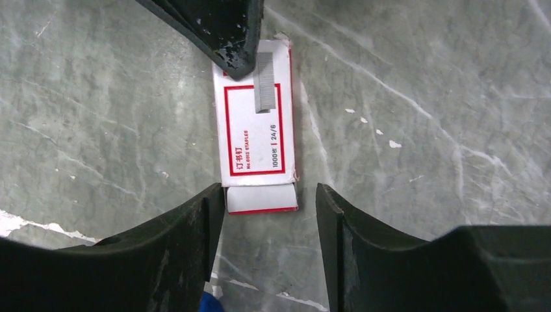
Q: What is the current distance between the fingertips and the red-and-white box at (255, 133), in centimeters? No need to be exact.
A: 3
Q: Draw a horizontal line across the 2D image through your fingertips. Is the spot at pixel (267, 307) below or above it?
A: below
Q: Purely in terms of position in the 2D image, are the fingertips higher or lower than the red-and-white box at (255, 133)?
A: lower
